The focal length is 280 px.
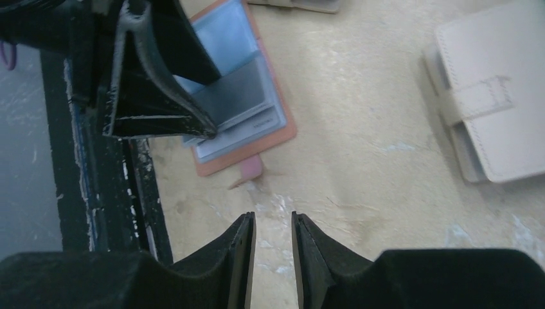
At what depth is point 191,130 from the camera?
0.734 ft

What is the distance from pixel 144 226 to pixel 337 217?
0.205 metres

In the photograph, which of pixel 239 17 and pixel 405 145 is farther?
pixel 239 17

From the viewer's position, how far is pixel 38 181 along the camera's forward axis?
0.352m

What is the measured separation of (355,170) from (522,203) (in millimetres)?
110

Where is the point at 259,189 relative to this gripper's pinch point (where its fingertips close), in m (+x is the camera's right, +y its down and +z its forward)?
(-0.014, -0.007, 0.106)

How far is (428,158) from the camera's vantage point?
206 mm

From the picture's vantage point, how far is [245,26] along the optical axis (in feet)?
0.855

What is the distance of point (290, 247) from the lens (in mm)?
237

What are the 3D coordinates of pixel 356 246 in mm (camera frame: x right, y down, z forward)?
(62, 69, 218)

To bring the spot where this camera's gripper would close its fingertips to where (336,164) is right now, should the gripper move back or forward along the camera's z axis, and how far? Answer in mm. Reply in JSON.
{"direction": "forward", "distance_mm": 84}

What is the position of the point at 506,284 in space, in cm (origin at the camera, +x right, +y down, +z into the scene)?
(2.6, 1.4, 3.1)

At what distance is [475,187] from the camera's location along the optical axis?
0.636ft

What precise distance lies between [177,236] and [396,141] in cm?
22.3

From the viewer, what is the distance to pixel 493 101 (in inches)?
6.57

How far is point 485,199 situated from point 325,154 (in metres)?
0.117

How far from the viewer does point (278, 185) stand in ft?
0.806

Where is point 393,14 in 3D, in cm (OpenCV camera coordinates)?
(9.4, -11.5, 22.3)

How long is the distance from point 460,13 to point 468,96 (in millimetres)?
81

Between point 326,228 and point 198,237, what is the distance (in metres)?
0.127

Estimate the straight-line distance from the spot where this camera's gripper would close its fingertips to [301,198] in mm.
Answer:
94

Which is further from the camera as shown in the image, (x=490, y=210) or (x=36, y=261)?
(x=490, y=210)

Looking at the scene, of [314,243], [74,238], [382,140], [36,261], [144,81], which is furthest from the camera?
[74,238]

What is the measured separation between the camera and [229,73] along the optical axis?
260 mm

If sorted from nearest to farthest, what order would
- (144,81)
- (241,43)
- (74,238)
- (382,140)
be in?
(144,81) → (382,140) → (241,43) → (74,238)

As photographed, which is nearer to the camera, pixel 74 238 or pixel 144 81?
pixel 144 81

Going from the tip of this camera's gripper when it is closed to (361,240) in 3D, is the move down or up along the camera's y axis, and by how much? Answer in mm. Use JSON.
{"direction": "down", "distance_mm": 29}
